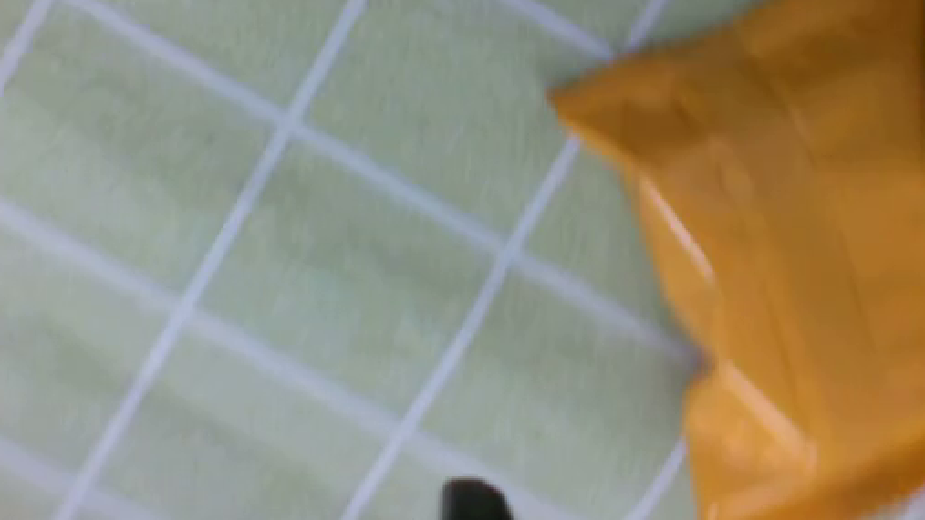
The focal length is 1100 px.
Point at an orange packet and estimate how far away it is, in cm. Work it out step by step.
Location: (792, 280)
Endpoints: (735, 19), (900, 499)
Size in the image = sqrt((900 - 735)^2 + (499 - 19)^2) = 508 px
True size ≈ 9.0 cm
Depth = focal length * true size / size in the image = 1100 * 9.0 / 508 = 19.5 cm
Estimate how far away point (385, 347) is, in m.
0.211
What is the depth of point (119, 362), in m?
0.209
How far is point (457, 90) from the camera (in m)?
0.206
